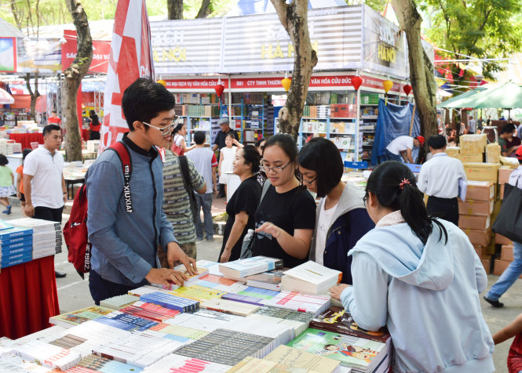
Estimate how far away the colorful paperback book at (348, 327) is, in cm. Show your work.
Edge pixels: (311, 320), (390, 337)
Real size ≈ 34.5 cm
Size in the image = √((390 - 311)² + (337 - 320)²) = 81 px
Focal length ≈ 480 px
Depth = focal length × real size / size in the image = 480 × 34.5 / 81 = 204.4 cm
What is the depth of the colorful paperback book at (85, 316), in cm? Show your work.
Edge pixels: (51, 325), (107, 308)
Real size ≈ 26.3 cm
Size in the image = √((107 - 51)² + (325 - 308)²) = 59 px
Depth = focal length × real size / size in the image = 480 × 26.3 / 59 = 214.0 cm
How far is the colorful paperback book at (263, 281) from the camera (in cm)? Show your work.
Edge pixels: (244, 279), (284, 271)
Real size ≈ 22.4 cm
Size in the image = √((284 - 244)² + (279 - 271)²) = 41 px
Depth = focal length × real size / size in the image = 480 × 22.4 / 41 = 262.2 cm
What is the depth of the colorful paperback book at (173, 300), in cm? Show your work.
Edge pixels: (142, 294), (198, 309)
Real size ≈ 27.4 cm
Size in the image = √((198 - 142)² + (309 - 294)²) = 58 px
Depth = focal length × real size / size in the image = 480 × 27.4 / 58 = 226.8 cm
